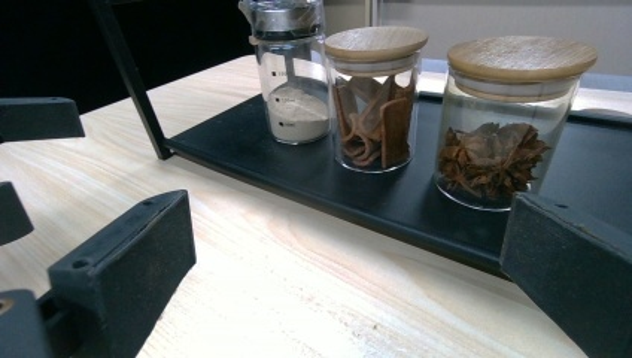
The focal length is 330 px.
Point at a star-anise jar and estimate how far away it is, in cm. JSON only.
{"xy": [514, 73], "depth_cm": 14.7}
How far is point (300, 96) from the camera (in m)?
0.258
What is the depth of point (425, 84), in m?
0.410
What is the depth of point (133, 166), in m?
0.299
